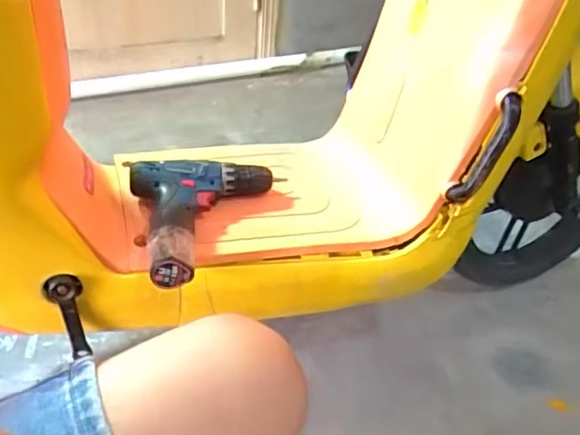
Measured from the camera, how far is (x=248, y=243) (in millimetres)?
670

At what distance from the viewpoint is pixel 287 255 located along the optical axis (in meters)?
0.675

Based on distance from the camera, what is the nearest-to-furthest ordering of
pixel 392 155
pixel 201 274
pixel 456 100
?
pixel 201 274 < pixel 456 100 < pixel 392 155

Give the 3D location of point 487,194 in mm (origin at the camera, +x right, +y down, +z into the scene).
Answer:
(245, -29, 682)

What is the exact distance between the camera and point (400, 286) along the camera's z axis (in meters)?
0.718

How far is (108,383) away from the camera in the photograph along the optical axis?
32.9 centimetres

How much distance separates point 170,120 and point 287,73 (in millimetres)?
381

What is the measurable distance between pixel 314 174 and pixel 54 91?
38.1 centimetres

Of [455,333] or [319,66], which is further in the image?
[319,66]

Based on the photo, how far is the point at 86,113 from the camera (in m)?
1.309

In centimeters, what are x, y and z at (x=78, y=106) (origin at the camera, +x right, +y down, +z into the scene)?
(-52.5, -27.5, 133.4)

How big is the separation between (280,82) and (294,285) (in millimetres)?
955

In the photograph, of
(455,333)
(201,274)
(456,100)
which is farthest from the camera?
(455,333)

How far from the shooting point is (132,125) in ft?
4.296

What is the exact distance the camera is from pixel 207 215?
0.681 meters

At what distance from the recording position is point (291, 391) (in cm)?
32.0

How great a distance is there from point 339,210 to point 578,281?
598mm

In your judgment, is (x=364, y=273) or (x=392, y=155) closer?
(x=364, y=273)

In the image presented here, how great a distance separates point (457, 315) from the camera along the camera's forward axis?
95.9 cm

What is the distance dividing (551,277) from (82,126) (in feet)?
3.581

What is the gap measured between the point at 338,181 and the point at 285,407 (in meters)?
0.495

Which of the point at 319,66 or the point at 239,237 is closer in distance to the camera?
the point at 239,237

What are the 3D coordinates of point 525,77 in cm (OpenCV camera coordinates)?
(25.9, -15.4, 60.4)
